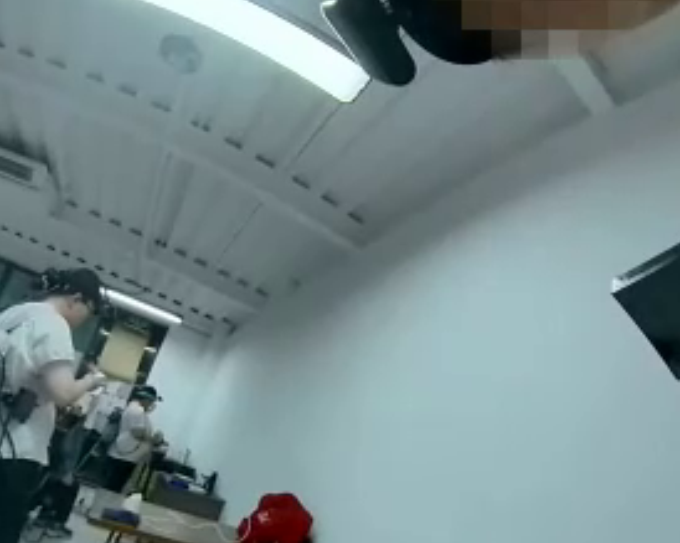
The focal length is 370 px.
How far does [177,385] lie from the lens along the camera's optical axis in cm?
422.4

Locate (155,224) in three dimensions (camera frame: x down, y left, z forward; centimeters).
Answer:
(-54.0, 176.8, 354.2)

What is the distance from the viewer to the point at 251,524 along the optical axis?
1405 mm

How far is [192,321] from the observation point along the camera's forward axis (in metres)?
4.494

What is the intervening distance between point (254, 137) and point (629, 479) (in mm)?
2506

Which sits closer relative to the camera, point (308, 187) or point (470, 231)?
point (470, 231)

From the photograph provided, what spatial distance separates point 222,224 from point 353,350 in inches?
72.94

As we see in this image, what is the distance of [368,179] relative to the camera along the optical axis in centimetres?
253.9

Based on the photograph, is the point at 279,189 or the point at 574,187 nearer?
the point at 574,187

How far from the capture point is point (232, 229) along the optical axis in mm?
3372

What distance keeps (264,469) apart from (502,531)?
1810mm

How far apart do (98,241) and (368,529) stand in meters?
3.919

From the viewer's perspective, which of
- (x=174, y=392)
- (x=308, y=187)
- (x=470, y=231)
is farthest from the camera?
(x=174, y=392)

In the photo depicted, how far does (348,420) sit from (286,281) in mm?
2335

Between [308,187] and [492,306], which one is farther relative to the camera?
[308,187]

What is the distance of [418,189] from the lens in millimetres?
2488

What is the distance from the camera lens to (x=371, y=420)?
1.651m

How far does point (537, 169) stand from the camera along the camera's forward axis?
170.1 cm

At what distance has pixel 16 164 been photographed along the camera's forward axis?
2.598m

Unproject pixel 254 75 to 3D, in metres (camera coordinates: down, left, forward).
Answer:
(-1.094, 0.431, 2.074)

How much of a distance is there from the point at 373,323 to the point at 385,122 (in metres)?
1.110

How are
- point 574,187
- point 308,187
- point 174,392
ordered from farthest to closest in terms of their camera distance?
point 174,392 > point 308,187 > point 574,187

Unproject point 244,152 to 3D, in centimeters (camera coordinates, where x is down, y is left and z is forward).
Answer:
(-81.3, 61.1, 255.8)
